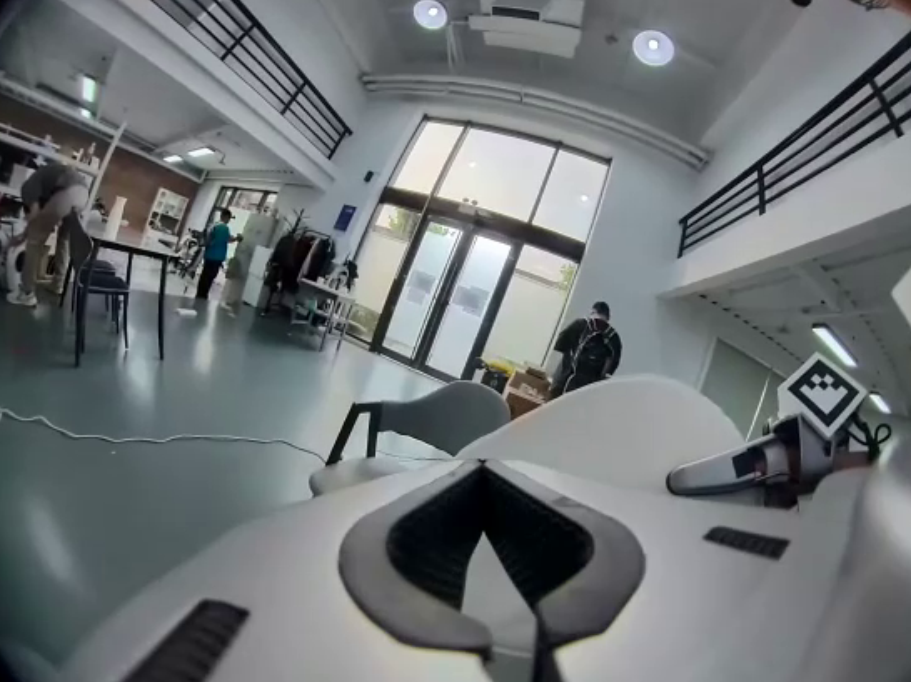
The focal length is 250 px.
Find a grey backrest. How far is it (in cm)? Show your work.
Position in the image: (458, 412)
Edge pixels: (400, 433), (504, 403)
Apparent size = √((504 − 400)² + (433 − 403)²) = 108 px
True size ≈ 36.5 cm
Depth = focal length × true size / apparent size = 250 × 36.5 / 108 = 84.5 cm
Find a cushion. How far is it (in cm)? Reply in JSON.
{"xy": [351, 472], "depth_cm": 62.0}
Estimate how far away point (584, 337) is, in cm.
209.0
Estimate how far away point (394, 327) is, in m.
3.77
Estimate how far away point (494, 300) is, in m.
3.57
